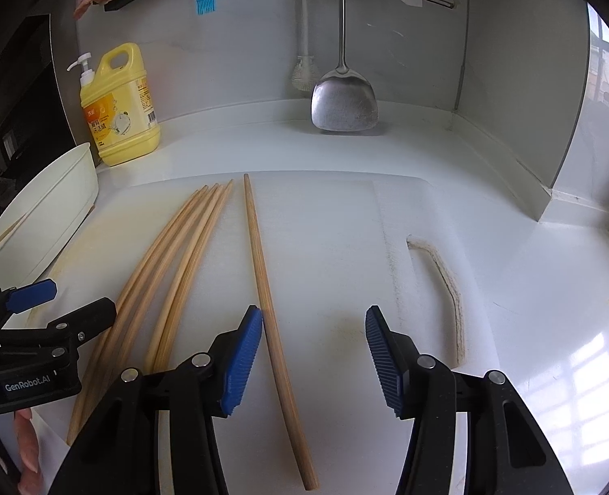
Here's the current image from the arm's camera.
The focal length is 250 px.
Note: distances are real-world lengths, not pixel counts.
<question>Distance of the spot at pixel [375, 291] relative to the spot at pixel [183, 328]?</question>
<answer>Around 0.112 metres, point to point.</answer>
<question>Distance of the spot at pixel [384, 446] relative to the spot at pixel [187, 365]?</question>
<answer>Around 0.089 metres, point to point.</answer>
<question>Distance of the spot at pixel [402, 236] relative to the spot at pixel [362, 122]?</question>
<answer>Around 0.222 metres, point to point.</answer>
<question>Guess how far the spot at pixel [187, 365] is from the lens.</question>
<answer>It's about 0.070 metres away.</answer>
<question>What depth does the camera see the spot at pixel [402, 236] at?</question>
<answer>Looks like 0.168 metres.</answer>
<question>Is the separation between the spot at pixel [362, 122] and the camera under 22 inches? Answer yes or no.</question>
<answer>Yes</answer>
